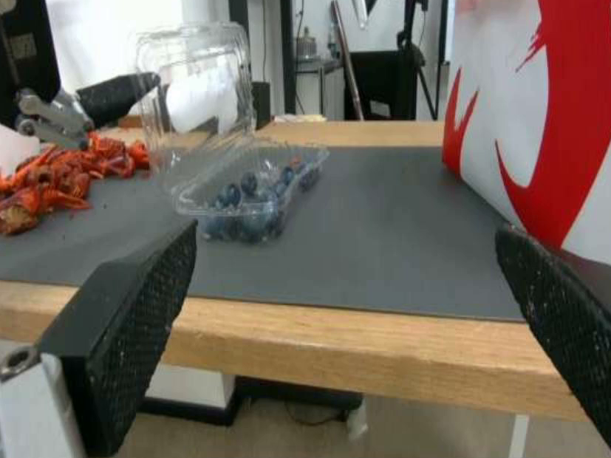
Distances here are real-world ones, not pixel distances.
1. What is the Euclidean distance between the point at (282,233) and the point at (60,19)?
About 92.6 centimetres
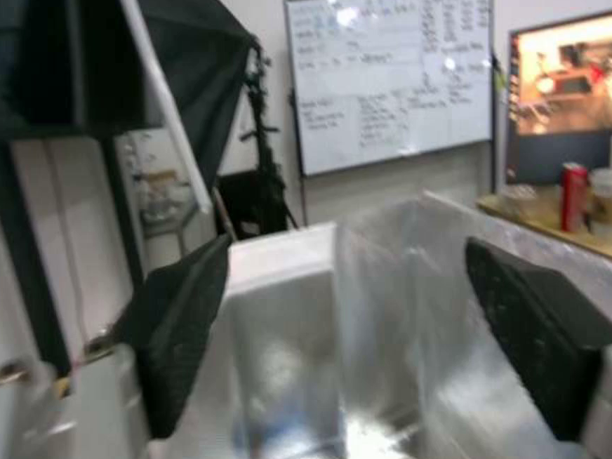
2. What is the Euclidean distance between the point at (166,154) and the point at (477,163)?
About 250.7 centimetres
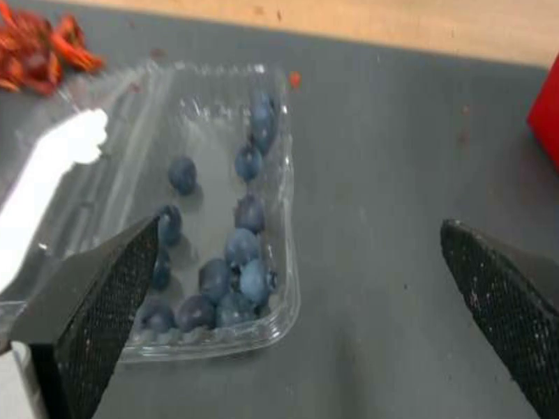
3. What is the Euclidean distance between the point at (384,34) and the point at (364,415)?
About 35.0 centimetres
